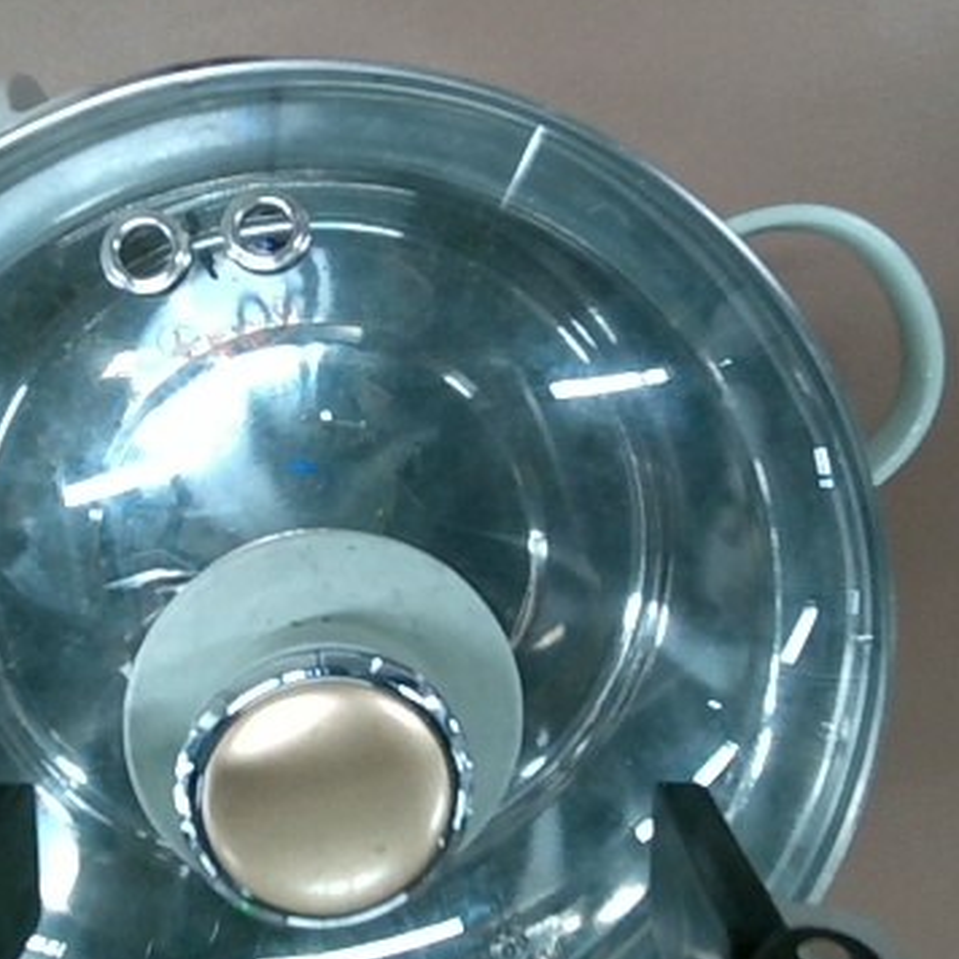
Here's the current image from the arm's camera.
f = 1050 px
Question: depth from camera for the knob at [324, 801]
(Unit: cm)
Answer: Around 15.9 cm

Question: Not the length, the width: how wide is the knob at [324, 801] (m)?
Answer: Around 0.039 m

